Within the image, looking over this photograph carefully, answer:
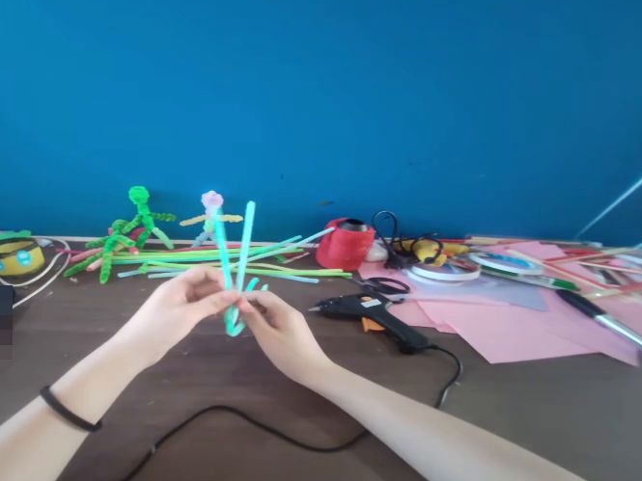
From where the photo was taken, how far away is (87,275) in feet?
1.150

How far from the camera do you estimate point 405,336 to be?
0.376 metres

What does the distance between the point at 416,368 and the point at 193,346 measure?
233 mm

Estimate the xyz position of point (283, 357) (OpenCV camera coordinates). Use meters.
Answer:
(-0.032, 0.140, 0.277)

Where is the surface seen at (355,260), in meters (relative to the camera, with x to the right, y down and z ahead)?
(0.045, 0.038, 0.483)

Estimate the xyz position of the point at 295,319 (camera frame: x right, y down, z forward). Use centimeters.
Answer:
(-2.4, 10.0, 29.9)

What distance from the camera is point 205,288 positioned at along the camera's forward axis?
256 mm

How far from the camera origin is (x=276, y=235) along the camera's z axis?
5.071ft

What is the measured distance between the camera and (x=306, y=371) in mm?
277

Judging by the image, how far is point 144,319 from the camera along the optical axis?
0.204 meters

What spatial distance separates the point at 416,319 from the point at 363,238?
149 mm

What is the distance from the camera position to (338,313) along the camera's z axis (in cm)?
39.4

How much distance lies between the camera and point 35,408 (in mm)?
143

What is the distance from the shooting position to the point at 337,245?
0.470 metres

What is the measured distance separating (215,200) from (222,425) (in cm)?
34.0
